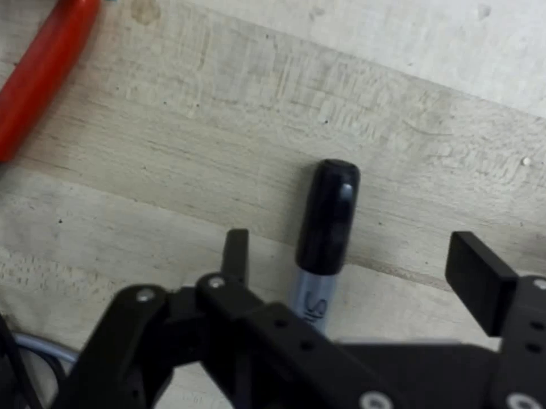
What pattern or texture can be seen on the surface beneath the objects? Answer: The surface has a pale wood grain with fine lines running across it.
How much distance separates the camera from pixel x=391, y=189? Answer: 0.197 meters
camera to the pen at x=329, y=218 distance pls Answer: 0.183 meters
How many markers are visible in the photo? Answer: There is one marker visible in the photo.
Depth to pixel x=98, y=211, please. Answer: 0.205 meters
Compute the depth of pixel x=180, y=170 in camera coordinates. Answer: 0.197 meters
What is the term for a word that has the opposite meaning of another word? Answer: A word with the opposite meaning of another word is called an antonym.
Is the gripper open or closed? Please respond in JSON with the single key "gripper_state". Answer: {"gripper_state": "open"}
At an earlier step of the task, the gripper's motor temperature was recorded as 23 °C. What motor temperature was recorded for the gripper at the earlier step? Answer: The recorded motor temperature was 23 °C.
